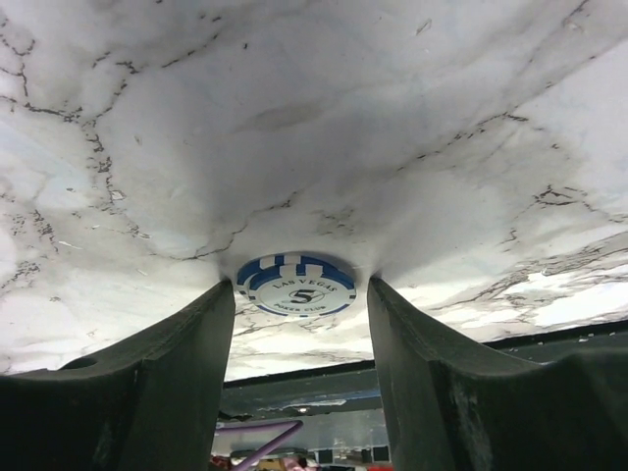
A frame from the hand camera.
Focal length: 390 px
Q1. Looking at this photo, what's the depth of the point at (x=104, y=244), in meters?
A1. Approximately 0.124 m.

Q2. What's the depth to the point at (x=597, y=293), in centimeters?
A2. Approximately 15.9 cm.

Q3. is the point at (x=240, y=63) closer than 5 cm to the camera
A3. No.

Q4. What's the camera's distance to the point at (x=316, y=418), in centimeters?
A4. Approximately 41.4 cm.

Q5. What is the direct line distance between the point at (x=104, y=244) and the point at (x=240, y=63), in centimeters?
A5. Approximately 8.3 cm.

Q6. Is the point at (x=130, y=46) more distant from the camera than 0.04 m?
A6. Yes.

